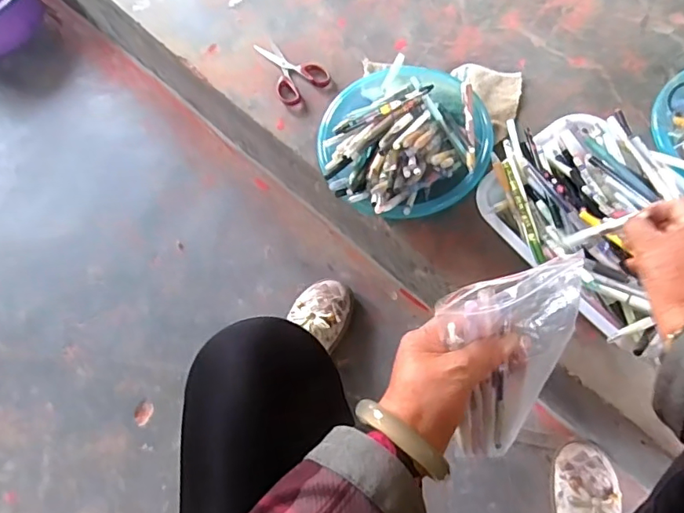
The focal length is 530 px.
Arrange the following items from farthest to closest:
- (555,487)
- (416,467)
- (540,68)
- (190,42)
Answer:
(190,42) → (540,68) → (555,487) → (416,467)

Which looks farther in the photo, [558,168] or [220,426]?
[558,168]

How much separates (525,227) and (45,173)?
3.013 ft

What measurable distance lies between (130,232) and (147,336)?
0.672 ft

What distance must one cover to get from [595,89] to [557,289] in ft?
1.759

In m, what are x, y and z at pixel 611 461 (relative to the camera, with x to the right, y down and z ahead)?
(0.374, 0.285, 0.717)

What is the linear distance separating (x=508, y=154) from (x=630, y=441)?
37.6cm

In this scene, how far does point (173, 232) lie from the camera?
3.184 ft

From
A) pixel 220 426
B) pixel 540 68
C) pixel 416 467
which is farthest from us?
pixel 540 68

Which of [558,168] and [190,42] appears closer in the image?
[558,168]

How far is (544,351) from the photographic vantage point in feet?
1.316

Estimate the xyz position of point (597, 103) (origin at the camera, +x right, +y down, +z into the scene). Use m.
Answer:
(0.380, -0.227, 0.770)

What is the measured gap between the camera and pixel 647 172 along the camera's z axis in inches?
23.68

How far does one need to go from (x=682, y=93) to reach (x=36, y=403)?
1.039 meters

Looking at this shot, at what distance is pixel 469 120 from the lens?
67.8cm

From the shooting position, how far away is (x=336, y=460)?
1.058ft

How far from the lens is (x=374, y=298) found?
0.872 metres

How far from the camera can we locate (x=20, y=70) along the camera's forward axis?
1204 millimetres

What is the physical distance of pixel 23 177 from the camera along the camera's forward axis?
3.519 ft

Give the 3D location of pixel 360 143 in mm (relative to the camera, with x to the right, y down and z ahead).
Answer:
(24, -142, 676)

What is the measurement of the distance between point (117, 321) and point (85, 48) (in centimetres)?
67.2

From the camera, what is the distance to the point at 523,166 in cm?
64.4

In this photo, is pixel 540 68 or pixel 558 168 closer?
pixel 558 168
